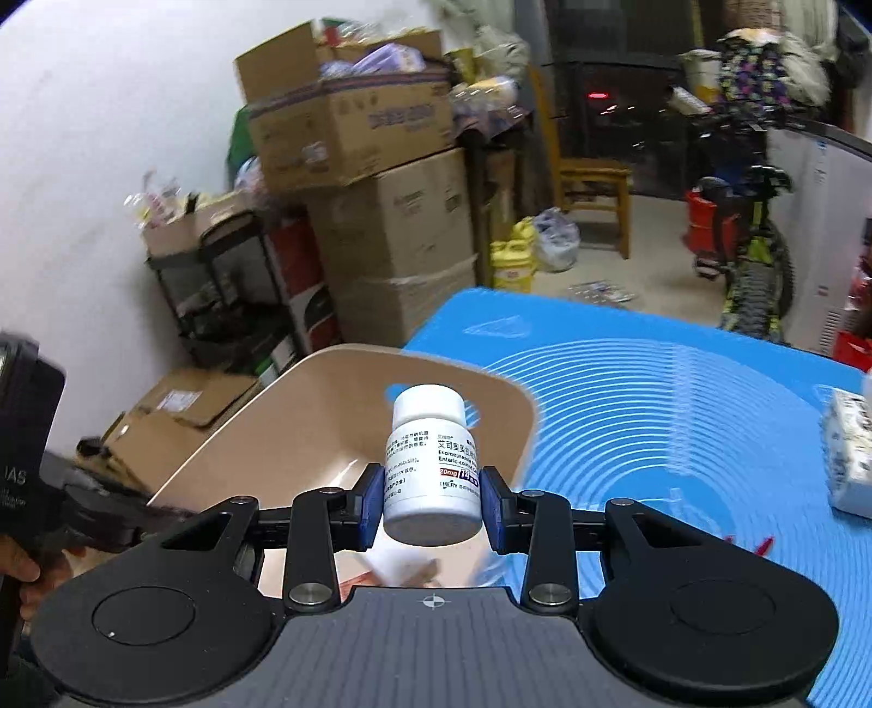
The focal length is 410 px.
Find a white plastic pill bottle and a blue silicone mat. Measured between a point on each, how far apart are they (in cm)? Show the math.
White plastic pill bottle: at (431, 463), depth ≈ 12.5 cm
Blue silicone mat: at (654, 382), depth ≈ 40.6 cm
Difference in the image plane ≈ 25.0 cm
Depth difference = 40.6 - 12.5 = 28.1 cm
Distance = sqrt(difference in the image plane^2 + depth difference^2) = sqrt(25.0^2 + 28.1^2) = 37.6 cm
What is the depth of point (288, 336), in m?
1.051
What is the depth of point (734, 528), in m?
0.254
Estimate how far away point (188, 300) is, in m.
0.998
